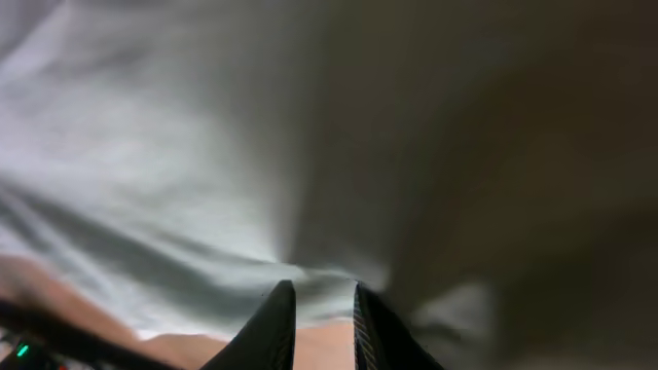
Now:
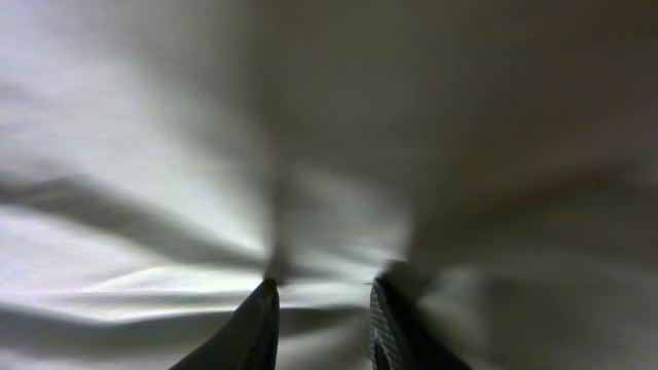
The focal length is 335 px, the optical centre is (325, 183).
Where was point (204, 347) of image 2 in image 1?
on the gripper
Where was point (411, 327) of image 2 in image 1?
on the gripper
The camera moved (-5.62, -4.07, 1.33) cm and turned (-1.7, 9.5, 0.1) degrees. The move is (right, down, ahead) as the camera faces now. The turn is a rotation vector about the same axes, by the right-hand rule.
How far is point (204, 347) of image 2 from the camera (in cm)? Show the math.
In image 1: it moves with the camera, so can't triangulate
Depth ~ 6.1 cm
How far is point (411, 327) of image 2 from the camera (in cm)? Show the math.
In image 1: it moves with the camera, so can't triangulate
Depth ~ 7.3 cm
